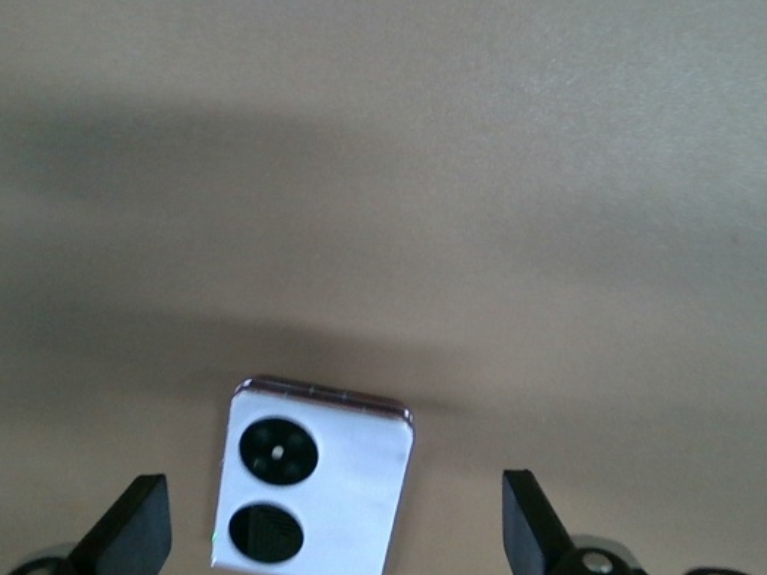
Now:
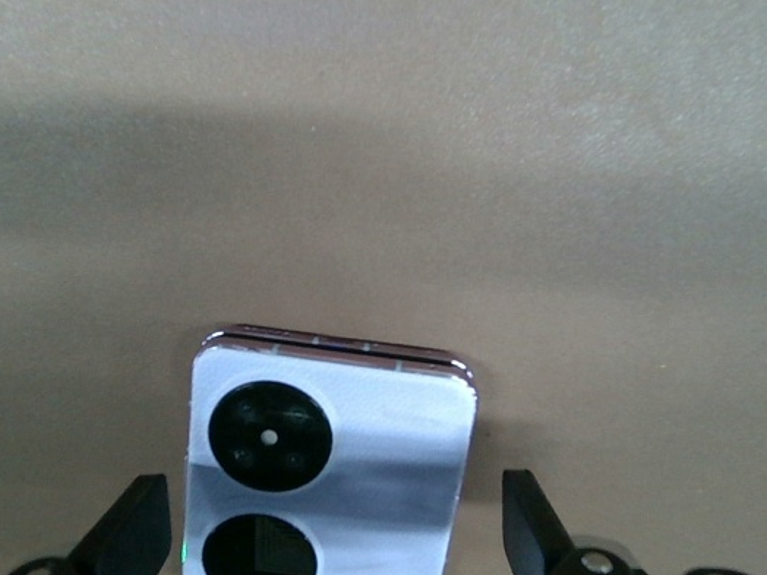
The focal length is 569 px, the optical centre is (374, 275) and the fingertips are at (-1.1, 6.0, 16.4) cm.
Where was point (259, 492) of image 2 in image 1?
[269, 486]
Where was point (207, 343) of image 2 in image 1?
[240, 388]
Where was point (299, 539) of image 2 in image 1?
[293, 518]
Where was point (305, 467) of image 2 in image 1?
[300, 472]
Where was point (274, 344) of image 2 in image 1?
[284, 391]
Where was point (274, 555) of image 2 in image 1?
[277, 528]
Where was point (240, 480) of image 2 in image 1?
[257, 478]
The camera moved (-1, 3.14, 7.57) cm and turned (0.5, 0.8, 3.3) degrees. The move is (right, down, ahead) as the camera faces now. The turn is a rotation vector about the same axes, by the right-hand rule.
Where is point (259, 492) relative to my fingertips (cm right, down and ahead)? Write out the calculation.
Same point in image 1: (269, 486)
Lens distortion: small
With the camera's turn undone = (269, 486) rotated by (-0.5, -0.8, -3.3) degrees = (273, 498)
Disparity in x = 273 - 259 = 14 px
Pixels from centre = 273 - 374 = -101 px
Depth = (focal length × move right - pixels from centre × move ahead) / disparity = (569 × (-1) - (-101) × 7.57) / 14 = (-569 - (-764.57)) / 14 = 195.57 / 14 = 14.0 cm
Right of the camera = (x - centre x) × depth / focal length = (259 - 374) × 14.0 / 569 = -2.8 cm
Down from the camera = (y - centre y) × depth / focal length = (492 - 275) × 14.0 / 569 = 5.3 cm
Offset = (right, down, depth) - fingertips = (-2.8, 5.3, 14.0) - (-1.1, 6.0, 16.4) = (-1.7, -0.7, -2.4) cm
Between the fingers? yes
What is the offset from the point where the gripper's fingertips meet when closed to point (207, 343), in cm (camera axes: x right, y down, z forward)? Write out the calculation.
Same point in image 1: (240, 388)
Lens distortion: small
With the camera's turn undone = (240, 388) rotated by (-0.5, -0.8, -3.3) degrees = (238, 401)
Disparity in y = 401 - 343 = 58 px
Pixels from centre = 401 - 275 = 126 px
Depth = (focal length × move down - pixels from centre × move ahead) / disparity = (569 × 3.14 - 126 × 7.57) / 58 = (1786.66 - 953.82) / 58 = 832.84 / 58 = 14.4 cm
Right of the camera = (x - centre x) × depth / focal length = (207 - 374) × 14.4 / 569 = -4.2 cm
Down from the camera = (y - centre y) × depth / focal length = (343 - 275) × 14.4 / 569 = 1.7 cm
Offset = (right, down, depth) - fingertips = (-4.2, 1.7, 14.4) - (-1.1, 6.0, 16.4) = (-3.1, -4.3, -2.0) cm
Between the fingers? no
